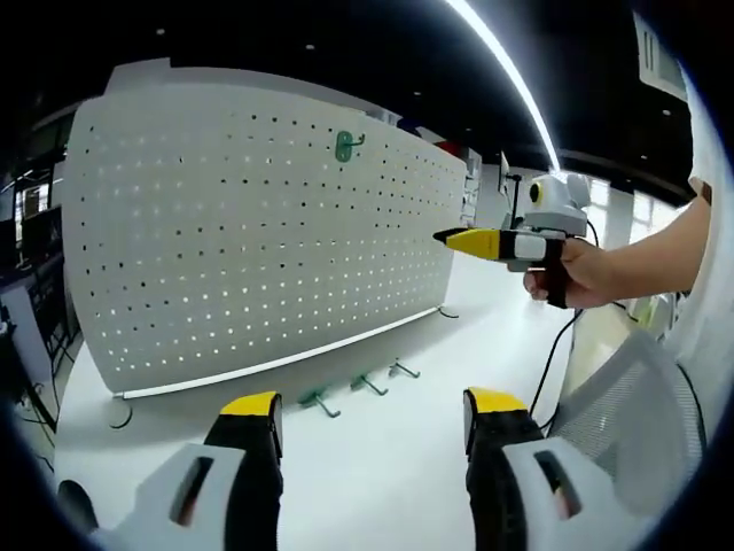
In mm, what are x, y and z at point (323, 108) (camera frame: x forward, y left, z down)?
(252, 60, -223)

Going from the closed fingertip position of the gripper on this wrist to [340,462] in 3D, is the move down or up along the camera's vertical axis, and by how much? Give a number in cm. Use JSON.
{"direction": "down", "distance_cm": 13.6}

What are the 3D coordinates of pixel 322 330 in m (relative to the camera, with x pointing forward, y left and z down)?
(0.373, 0.075, 0.077)

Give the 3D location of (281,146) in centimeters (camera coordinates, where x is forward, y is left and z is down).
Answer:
(24.0, 10.5, -15.8)

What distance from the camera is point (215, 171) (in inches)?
7.90

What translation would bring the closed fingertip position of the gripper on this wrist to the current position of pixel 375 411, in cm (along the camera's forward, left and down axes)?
(15.1, -0.9, 11.4)

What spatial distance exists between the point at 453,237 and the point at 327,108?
23.3cm

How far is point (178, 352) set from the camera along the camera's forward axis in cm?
22.3

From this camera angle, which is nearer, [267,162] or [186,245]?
[186,245]

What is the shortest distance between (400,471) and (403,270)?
13.55 inches

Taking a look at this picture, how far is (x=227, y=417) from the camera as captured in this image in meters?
0.071

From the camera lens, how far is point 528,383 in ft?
1.077

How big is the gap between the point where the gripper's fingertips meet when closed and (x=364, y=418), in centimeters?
18.2

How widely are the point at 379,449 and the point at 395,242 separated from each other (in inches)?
12.68

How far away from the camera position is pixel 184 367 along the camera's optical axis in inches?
9.12

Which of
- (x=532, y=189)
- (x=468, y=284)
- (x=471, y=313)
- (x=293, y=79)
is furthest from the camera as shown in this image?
(x=293, y=79)

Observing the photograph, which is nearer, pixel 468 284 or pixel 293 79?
pixel 468 284

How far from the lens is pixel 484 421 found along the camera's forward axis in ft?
0.248

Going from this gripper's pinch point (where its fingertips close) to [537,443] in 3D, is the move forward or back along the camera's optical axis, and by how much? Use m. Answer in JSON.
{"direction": "back", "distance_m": 0.072}

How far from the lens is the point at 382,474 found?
0.187 meters

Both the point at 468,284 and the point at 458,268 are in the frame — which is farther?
the point at 458,268

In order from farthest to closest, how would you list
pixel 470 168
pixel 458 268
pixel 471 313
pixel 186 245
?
pixel 470 168
pixel 458 268
pixel 471 313
pixel 186 245

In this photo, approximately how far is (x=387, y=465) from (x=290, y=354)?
0.216 meters

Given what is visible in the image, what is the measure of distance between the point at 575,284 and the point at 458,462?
0.245 metres

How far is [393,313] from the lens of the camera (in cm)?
48.3

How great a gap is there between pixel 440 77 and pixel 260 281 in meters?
3.305

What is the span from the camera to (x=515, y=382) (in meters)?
0.335
